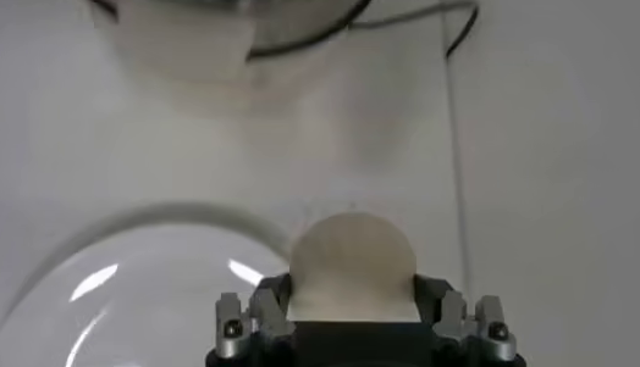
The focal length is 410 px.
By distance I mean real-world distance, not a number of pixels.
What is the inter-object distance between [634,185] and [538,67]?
0.191 metres

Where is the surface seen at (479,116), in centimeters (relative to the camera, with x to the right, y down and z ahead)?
(19.6, -8.2, 49.3)

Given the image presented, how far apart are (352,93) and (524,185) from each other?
23.1cm

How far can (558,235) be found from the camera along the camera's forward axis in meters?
0.460

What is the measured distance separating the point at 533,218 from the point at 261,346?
0.415m

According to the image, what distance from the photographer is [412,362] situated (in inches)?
5.70

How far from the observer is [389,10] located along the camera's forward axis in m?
0.504

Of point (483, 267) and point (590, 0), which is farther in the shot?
point (590, 0)

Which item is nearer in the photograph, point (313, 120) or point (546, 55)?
point (313, 120)

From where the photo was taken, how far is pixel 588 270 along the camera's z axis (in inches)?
17.99

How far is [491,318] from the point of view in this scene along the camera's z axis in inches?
6.28

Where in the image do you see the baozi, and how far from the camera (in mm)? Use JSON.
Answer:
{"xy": [352, 267], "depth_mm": 227}

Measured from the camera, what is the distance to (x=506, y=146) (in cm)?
48.5

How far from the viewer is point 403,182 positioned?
46.5cm

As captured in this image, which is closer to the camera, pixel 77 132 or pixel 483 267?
pixel 77 132

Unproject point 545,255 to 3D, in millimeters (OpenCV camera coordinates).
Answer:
(260, 83, 455)

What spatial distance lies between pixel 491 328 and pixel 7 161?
1.418 feet

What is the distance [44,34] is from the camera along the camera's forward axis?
1.353ft
